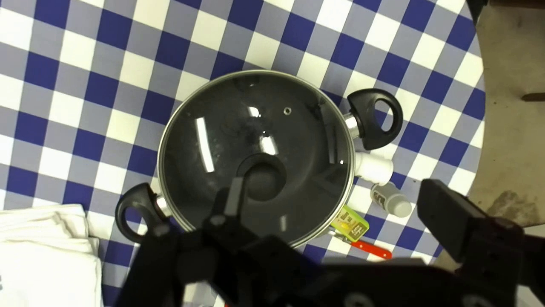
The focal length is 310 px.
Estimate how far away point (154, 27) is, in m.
0.43
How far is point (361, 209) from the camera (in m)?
0.54
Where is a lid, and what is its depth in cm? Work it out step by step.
Pixel: (256, 127)
Opposite edges: (161, 140), (351, 168)
Size in the image = sqrt((351 - 161)^2 + (168 - 140)^2) = 192 px
Physical size: about 23.7 cm
Distance from the camera = focal length * physical size / size in the image = 310 * 23.7 / 192 = 38.3 cm
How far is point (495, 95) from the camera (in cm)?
130.8
